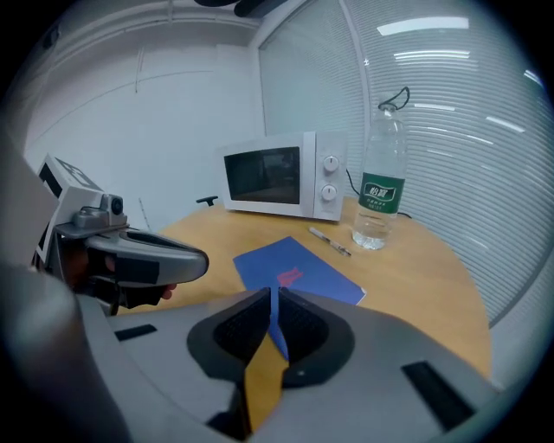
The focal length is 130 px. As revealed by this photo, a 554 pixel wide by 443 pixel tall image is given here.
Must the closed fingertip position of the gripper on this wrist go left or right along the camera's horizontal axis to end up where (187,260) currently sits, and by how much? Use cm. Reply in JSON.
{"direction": "left", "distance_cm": 6.6}

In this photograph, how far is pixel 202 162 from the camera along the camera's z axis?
4.104 feet

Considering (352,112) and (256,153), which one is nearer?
(256,153)

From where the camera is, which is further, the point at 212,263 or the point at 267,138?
the point at 267,138

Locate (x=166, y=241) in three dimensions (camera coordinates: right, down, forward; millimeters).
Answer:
(-115, 20, 113)

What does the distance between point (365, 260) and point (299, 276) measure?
14.5cm

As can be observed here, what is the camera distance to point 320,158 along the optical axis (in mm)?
303

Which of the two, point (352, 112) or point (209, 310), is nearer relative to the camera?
point (209, 310)

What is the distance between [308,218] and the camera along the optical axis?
421 millimetres

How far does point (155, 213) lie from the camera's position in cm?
113.4

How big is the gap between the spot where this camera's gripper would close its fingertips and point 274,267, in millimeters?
136

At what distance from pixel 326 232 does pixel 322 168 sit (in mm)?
170

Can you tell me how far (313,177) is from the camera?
0.328 meters

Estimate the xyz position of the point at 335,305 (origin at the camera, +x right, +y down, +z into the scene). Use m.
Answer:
(0.035, 0.049, 0.066)

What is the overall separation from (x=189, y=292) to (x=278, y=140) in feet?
1.328

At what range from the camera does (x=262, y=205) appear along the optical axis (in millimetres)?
436

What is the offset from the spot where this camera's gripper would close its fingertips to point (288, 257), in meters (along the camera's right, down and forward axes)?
(0.033, 0.017, 0.155)

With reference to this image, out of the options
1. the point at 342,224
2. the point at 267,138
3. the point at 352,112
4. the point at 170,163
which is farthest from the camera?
the point at 170,163

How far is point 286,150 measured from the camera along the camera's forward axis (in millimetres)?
327

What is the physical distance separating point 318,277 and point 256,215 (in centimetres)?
32.6

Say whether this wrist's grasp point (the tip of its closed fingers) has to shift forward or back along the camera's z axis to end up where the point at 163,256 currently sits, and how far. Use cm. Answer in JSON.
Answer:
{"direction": "back", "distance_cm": 2.9}

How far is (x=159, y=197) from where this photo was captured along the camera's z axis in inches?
44.05

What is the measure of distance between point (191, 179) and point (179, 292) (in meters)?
1.430

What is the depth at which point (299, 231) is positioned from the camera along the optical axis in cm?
35.2

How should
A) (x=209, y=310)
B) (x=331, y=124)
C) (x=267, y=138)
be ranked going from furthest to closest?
1. (x=331, y=124)
2. (x=267, y=138)
3. (x=209, y=310)

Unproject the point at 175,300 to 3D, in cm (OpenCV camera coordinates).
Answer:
(-17.2, 13.3, 17.1)

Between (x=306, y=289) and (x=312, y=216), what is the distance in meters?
0.238
